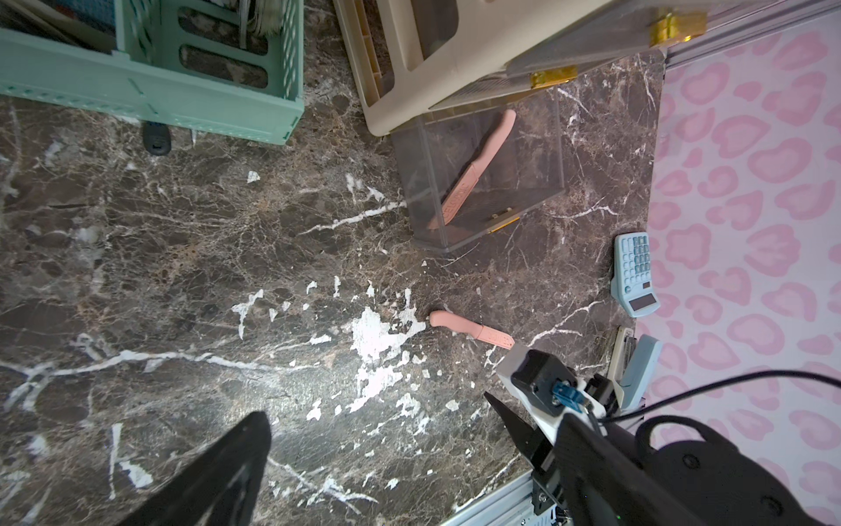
Q1. whats the distance gripper tips -> the open bottom drawer at 500,222
No need to be exact.
A1. Roughly 25 centimetres

